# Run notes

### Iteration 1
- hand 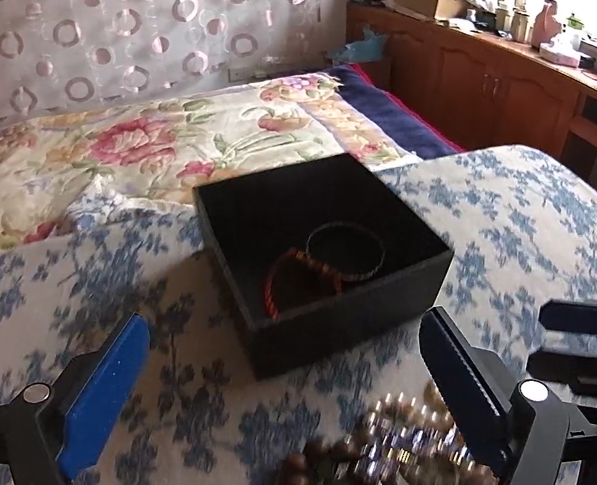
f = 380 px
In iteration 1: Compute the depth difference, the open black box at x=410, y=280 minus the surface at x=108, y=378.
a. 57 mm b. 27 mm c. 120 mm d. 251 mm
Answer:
c. 120 mm

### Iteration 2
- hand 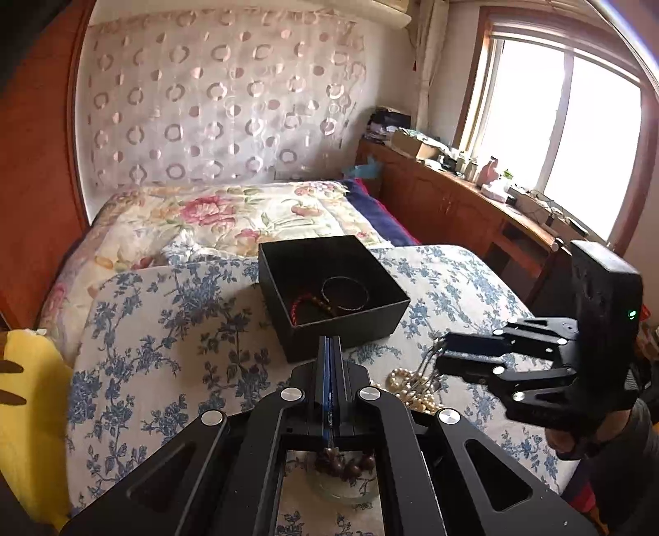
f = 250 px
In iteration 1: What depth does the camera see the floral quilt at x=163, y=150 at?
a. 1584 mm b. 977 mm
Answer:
b. 977 mm
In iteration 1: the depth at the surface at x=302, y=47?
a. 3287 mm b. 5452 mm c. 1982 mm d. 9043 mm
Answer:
c. 1982 mm

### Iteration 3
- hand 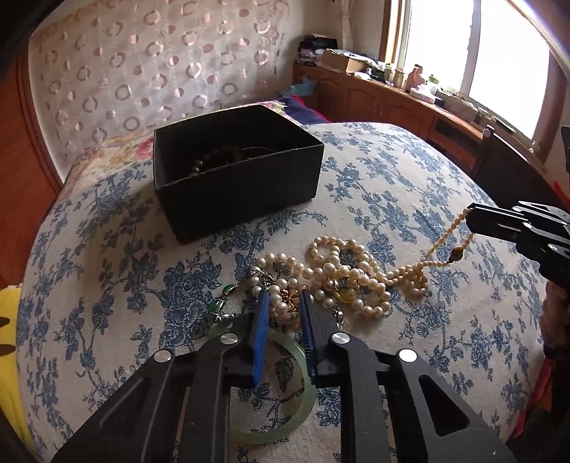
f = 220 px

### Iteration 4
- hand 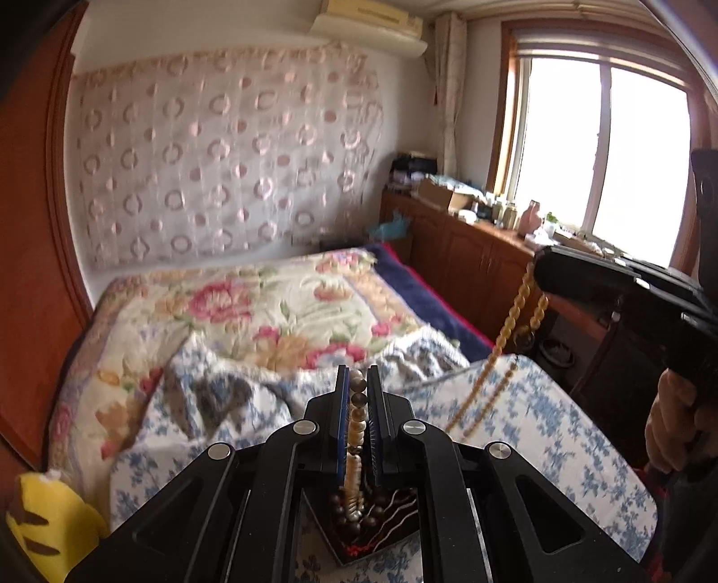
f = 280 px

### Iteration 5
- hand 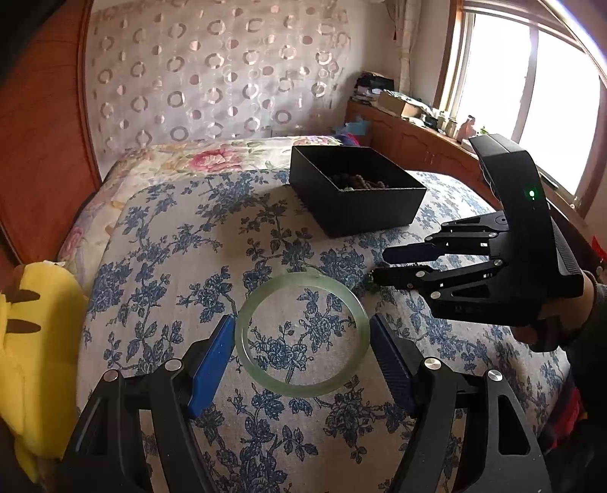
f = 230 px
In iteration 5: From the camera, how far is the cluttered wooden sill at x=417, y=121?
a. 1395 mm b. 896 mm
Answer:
a. 1395 mm
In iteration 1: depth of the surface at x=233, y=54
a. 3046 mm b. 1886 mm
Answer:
b. 1886 mm
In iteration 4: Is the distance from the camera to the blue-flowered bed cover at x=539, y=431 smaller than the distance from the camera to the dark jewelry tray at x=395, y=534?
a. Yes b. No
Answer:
b. No
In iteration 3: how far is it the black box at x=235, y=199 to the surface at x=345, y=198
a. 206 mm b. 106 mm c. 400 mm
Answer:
b. 106 mm
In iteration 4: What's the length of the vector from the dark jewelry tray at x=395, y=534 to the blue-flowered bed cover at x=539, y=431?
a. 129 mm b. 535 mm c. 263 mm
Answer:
c. 263 mm
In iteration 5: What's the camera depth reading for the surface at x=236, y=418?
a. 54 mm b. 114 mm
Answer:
b. 114 mm
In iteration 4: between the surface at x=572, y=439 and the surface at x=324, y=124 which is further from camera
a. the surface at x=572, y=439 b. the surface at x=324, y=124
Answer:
b. the surface at x=324, y=124
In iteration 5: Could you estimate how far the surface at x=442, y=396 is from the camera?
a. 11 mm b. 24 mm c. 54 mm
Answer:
c. 54 mm
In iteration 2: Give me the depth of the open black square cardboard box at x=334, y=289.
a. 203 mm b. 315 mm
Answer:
b. 315 mm
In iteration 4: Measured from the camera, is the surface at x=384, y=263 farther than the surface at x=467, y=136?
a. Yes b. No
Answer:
b. No
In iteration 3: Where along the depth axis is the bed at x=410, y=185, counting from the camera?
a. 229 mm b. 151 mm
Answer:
a. 229 mm
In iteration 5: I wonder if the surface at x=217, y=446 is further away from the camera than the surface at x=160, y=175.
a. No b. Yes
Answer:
a. No
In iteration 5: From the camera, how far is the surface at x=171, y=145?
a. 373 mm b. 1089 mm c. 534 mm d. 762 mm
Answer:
b. 1089 mm
